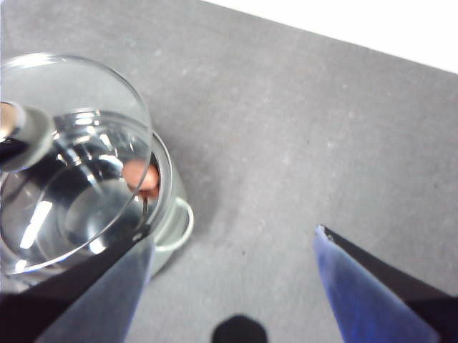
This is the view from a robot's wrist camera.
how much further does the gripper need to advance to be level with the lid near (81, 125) approx. 32.7 cm
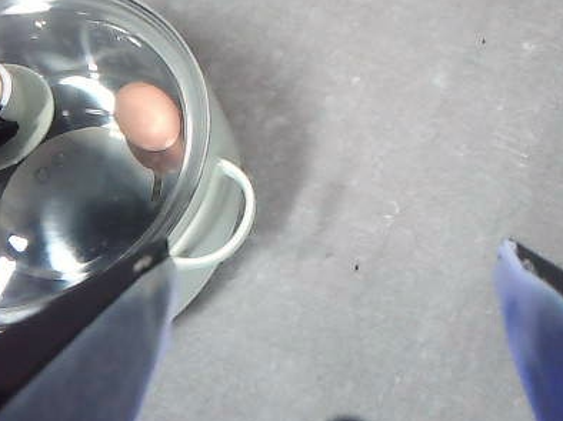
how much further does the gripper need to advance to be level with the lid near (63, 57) approx. 34.4 cm
